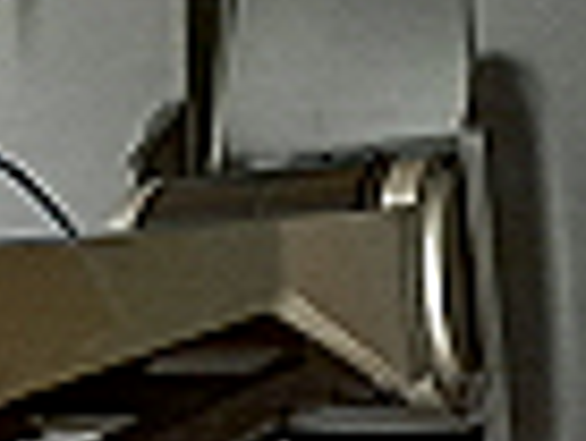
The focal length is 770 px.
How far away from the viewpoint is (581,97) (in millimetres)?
369

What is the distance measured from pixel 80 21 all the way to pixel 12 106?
7.9cm

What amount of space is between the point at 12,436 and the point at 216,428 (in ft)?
0.172

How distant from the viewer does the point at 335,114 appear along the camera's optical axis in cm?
47.1

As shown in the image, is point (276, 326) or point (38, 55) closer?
point (276, 326)

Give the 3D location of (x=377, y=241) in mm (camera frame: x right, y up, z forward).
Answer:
(34, -8, 307)

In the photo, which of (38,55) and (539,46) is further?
(38,55)

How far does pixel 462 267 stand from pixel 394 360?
0.059 m

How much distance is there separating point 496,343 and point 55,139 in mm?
336

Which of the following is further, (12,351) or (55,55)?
(55,55)

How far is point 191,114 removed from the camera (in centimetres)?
49.8

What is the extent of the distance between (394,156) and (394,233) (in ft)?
0.149

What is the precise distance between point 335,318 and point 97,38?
0.336 m

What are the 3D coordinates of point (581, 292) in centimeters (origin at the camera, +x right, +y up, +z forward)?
(14.1, -3.6, 36.4)

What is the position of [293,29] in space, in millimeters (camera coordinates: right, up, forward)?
(1, 124, 495)

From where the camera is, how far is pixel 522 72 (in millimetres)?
384

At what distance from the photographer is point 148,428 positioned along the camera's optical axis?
0.204 meters

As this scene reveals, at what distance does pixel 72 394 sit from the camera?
0.768ft

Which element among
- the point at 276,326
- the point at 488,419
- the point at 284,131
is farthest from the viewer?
the point at 284,131

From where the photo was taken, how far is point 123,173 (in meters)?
0.515

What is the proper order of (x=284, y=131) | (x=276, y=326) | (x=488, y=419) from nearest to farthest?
(x=276, y=326)
(x=488, y=419)
(x=284, y=131)

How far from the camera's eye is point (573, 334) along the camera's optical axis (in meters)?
0.365

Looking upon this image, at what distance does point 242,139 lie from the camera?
0.518 m
